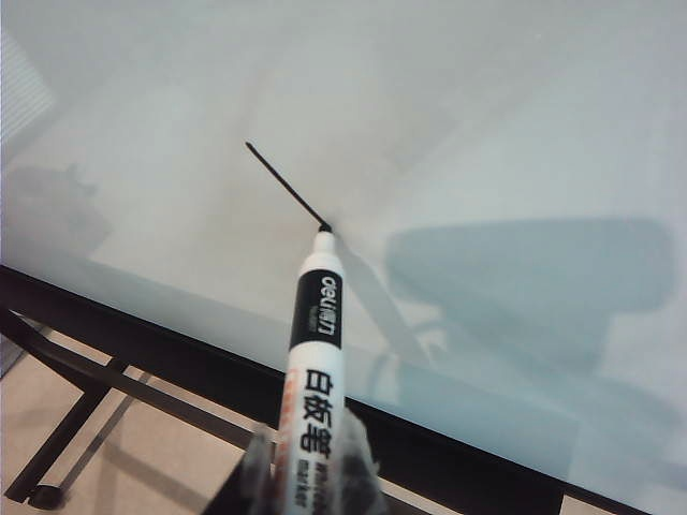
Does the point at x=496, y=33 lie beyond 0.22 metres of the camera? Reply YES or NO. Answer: NO
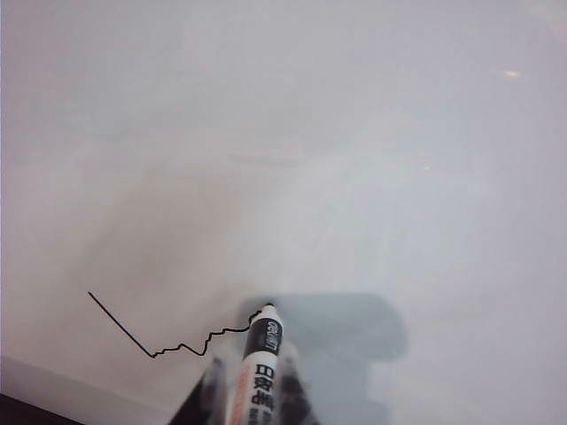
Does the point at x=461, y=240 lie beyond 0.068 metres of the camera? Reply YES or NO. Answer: YES
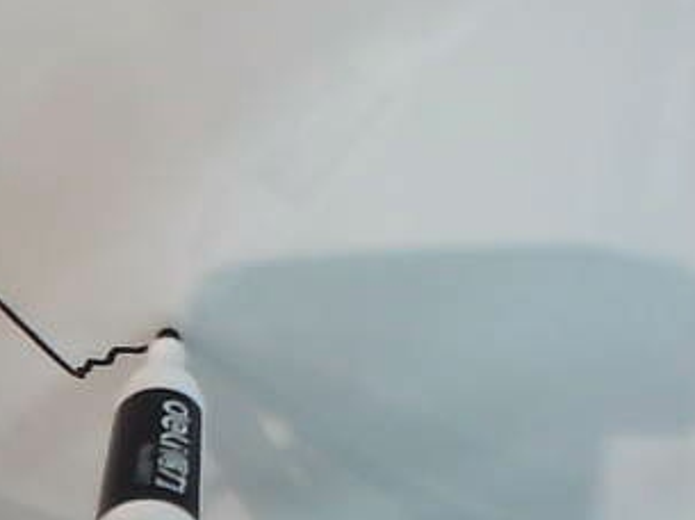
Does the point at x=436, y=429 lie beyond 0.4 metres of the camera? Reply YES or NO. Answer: NO
